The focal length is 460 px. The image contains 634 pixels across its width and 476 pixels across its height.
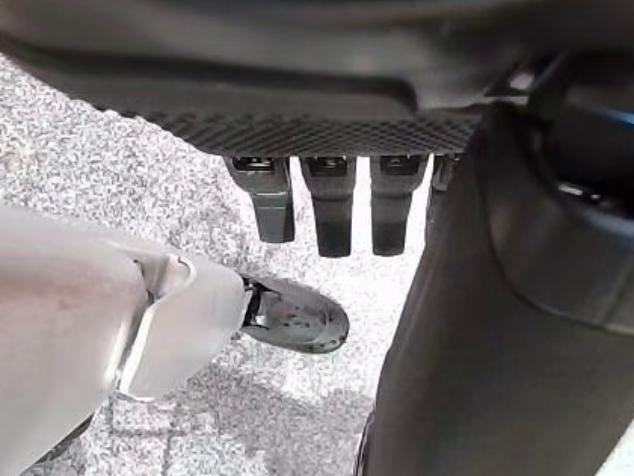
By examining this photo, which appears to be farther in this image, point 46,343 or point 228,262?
point 228,262

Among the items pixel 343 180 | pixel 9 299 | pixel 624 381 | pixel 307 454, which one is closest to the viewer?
pixel 624 381

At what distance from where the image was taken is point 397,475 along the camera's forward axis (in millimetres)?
72

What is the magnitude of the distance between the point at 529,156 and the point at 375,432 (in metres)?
0.054

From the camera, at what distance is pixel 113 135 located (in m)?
0.537

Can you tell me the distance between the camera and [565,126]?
0.050 meters

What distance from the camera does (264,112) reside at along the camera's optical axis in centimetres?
6.6

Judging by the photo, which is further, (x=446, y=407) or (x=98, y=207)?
(x=98, y=207)

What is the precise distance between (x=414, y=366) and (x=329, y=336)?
454 millimetres

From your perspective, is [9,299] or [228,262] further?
[228,262]

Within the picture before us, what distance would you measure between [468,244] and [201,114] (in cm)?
4.2

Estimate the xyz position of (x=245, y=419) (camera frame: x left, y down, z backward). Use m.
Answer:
(0.080, 0.204, -0.501)

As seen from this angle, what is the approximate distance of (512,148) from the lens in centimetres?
5.2

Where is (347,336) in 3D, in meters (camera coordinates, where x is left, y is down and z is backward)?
(-0.037, 0.118, -0.534)

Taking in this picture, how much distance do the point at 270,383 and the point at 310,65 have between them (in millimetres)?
497

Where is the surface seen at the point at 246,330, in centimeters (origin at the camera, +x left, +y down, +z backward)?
(7.5, 10.0, -48.6)

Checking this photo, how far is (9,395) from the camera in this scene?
0.111 metres

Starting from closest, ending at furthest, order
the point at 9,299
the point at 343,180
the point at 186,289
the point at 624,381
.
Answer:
the point at 624,381 → the point at 9,299 → the point at 343,180 → the point at 186,289

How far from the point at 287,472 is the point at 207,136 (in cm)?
49.1

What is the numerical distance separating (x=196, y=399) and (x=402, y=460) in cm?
47.6

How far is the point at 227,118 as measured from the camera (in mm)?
76

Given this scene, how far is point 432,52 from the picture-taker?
0.052 meters

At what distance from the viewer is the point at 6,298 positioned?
10.8 centimetres
